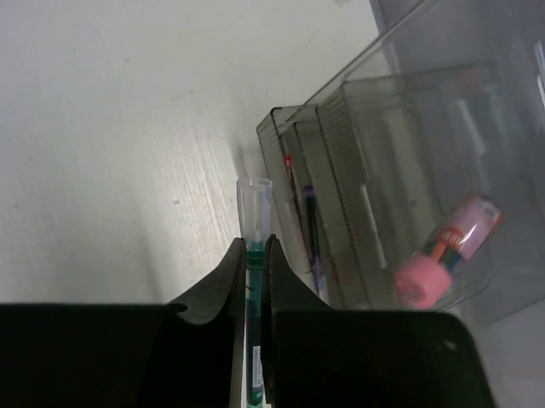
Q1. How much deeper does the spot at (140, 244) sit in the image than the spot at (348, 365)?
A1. I'd say 32.8 centimetres.

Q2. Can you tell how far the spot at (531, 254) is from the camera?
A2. I'd say 39.7 centimetres.

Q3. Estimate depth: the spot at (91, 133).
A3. The depth is 35.1 centimetres.

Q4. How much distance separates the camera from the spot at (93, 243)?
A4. Close to 34.3 centimetres.

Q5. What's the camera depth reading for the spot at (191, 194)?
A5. It's about 38.1 centimetres away.

